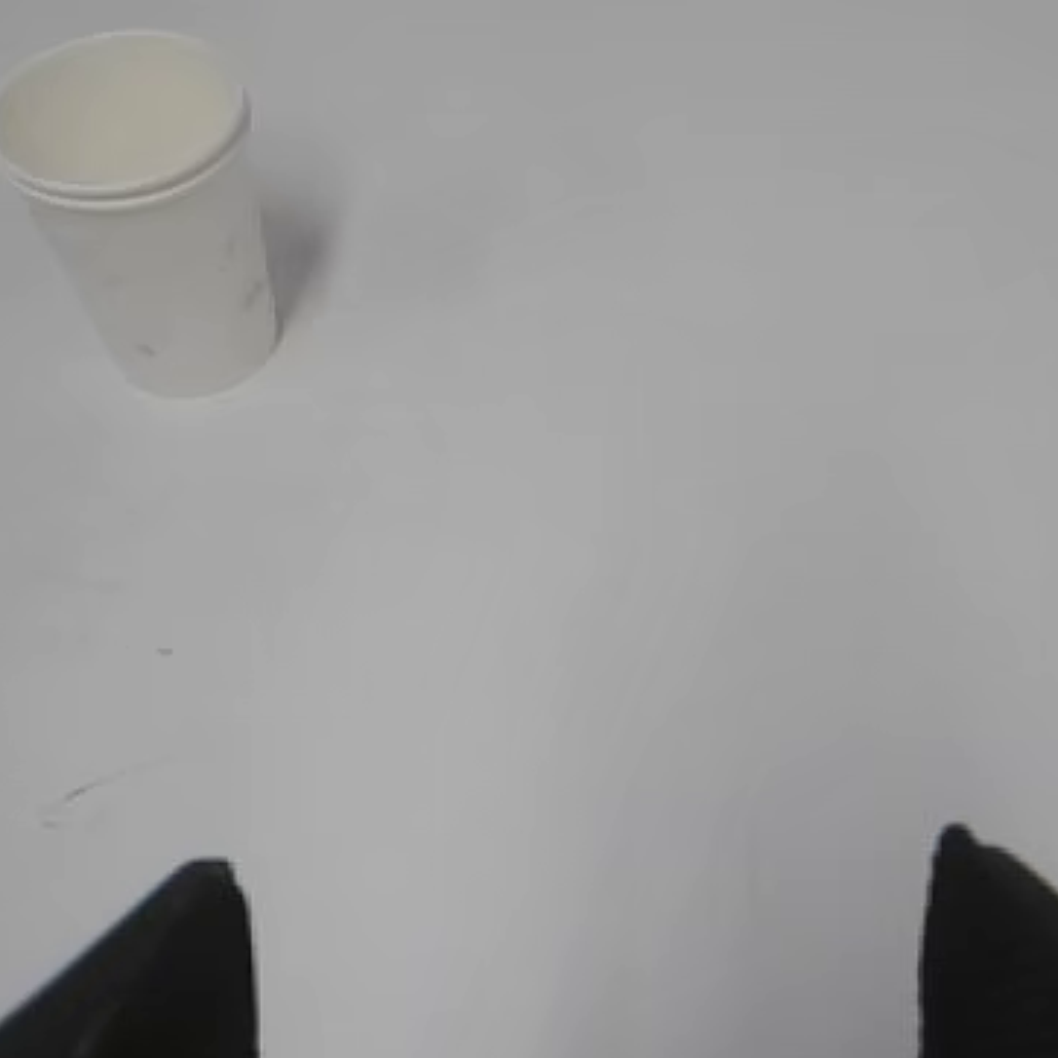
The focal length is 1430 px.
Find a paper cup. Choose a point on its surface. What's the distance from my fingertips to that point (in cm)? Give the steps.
Where the fingertips would meet: at (585, 940), depth: about 12.1 cm
Paper cup: at (147, 211), depth: about 39.3 cm
Ahead = object depth - fingertip depth = 39.3 - 12.1 = 27.2 cm
Right of the fingertips: about -12.2 cm
Down from the fingertips: about -14.2 cm
Distance = sqrt(ahead^2 + right^2 + down^2) = sqrt(27.2^2 + (-12.2)^2 + (-14.2)^2) = 33.0 cm
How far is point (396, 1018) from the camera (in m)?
0.341
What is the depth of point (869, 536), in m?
0.422
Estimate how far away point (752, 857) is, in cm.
36.3
